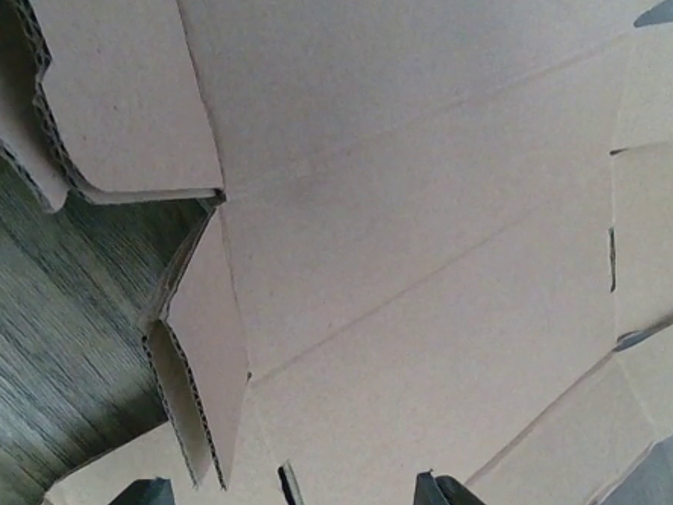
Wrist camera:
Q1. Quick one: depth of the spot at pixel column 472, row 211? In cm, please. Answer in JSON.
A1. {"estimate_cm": 19.2}

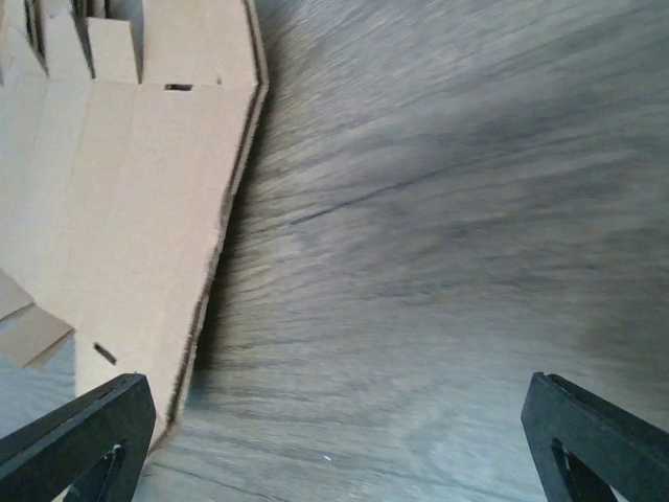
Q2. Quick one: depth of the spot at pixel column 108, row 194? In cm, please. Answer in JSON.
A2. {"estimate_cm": 28.4}

